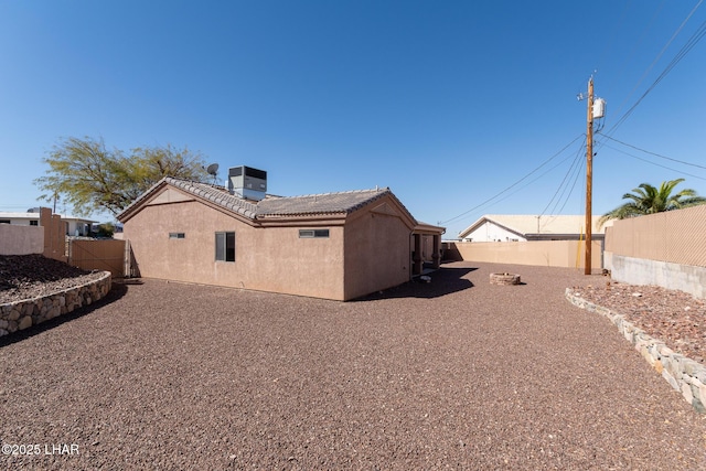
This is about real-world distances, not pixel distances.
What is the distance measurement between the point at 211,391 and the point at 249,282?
314 inches

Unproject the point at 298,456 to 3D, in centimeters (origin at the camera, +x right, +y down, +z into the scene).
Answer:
(-53, 215, 304)

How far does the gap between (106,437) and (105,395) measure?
108cm

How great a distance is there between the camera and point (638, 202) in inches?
837

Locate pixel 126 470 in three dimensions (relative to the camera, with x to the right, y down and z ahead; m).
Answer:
(-2.08, 2.16, 2.86)

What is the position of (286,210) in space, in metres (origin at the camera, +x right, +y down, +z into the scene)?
(-2.52, -0.96, 11.73)

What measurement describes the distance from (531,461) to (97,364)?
20.7 ft

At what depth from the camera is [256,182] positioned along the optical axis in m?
16.8

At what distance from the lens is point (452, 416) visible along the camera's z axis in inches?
145

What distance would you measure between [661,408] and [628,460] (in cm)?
149

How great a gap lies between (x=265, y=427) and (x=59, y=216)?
52.7 ft

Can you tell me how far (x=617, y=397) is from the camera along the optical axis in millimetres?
4137

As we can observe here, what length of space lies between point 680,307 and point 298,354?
921 cm

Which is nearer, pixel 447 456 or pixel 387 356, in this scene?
pixel 447 456

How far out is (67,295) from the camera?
330 inches

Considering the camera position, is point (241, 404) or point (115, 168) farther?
point (115, 168)

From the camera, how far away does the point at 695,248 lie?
874cm

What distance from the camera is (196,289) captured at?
1212 cm

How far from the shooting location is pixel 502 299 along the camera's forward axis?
10719 millimetres

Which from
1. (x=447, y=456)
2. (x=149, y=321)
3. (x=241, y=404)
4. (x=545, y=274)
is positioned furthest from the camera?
(x=545, y=274)

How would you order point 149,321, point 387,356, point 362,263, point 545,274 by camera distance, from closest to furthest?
point 387,356 → point 149,321 → point 362,263 → point 545,274

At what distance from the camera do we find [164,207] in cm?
1444

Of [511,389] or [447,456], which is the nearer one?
[447,456]
